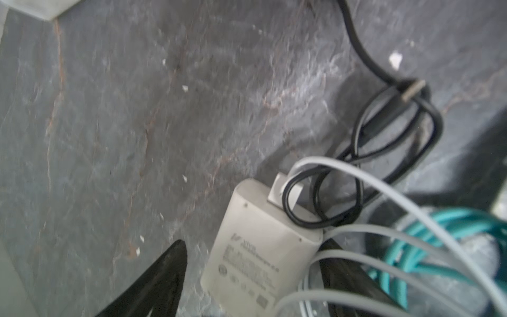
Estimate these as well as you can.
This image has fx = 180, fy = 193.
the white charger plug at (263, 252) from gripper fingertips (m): 0.014
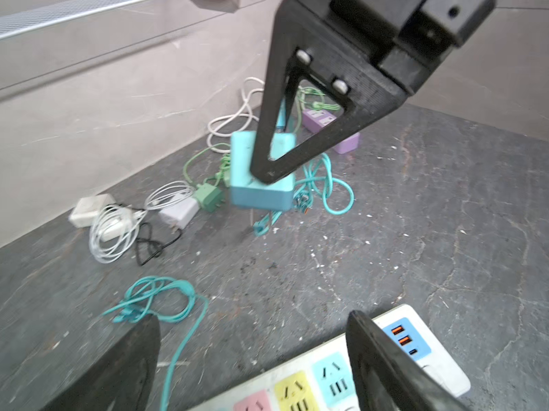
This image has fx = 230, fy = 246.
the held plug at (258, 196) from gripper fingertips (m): 0.068
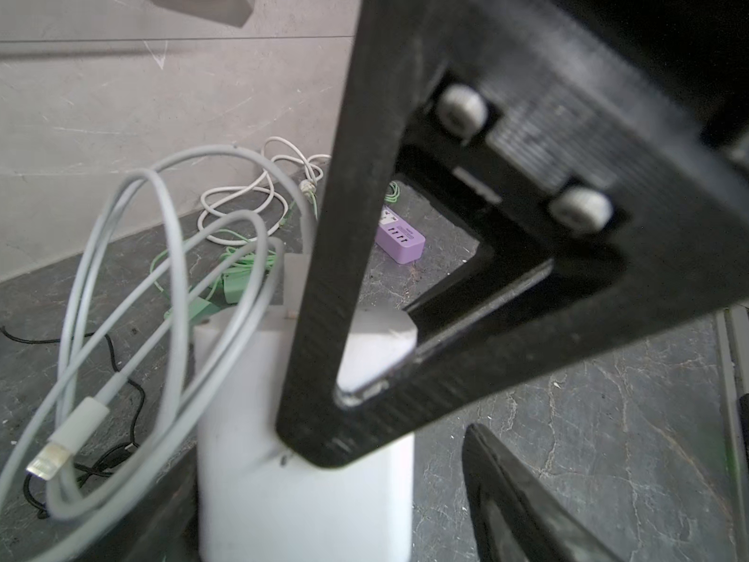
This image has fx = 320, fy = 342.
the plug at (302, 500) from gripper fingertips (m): 0.028
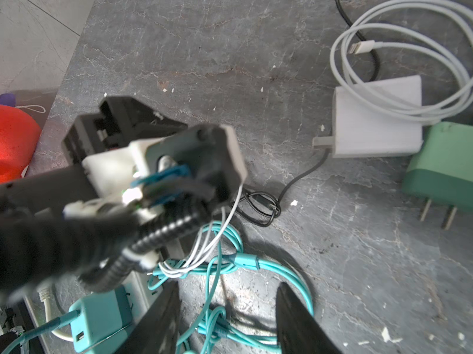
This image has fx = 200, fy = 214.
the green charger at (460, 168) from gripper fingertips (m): 0.155
